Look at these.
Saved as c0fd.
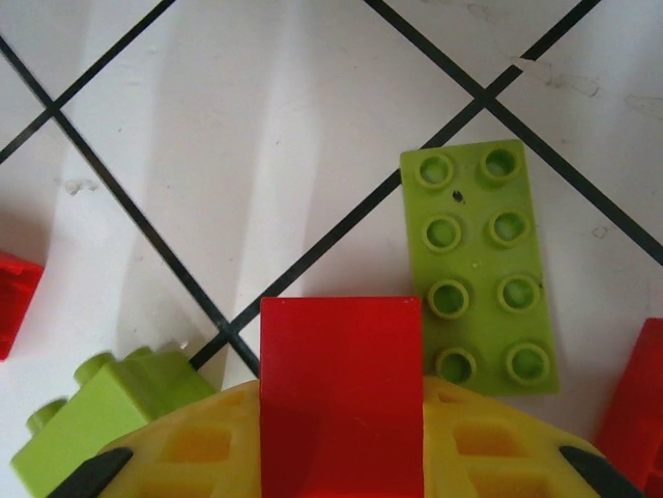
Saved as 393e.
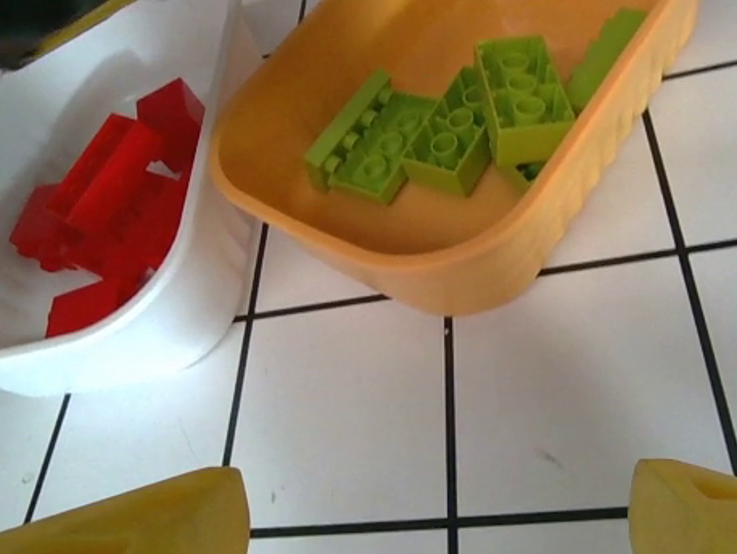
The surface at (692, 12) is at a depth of 27.9 cm.
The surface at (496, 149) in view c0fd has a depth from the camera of 10.4 cm.
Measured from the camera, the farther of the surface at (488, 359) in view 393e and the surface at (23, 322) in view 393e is the surface at (23, 322) in view 393e.
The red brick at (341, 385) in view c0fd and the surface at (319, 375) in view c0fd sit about 0.4 cm from each other.
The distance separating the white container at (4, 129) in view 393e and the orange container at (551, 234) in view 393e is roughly 32.4 cm.
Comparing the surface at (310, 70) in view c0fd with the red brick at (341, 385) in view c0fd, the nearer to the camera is the red brick at (341, 385) in view c0fd.
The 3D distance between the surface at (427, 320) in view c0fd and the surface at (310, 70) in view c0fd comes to 8.3 cm.
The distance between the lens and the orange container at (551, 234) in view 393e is 24.8 cm.
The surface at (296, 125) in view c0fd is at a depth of 12.4 cm.
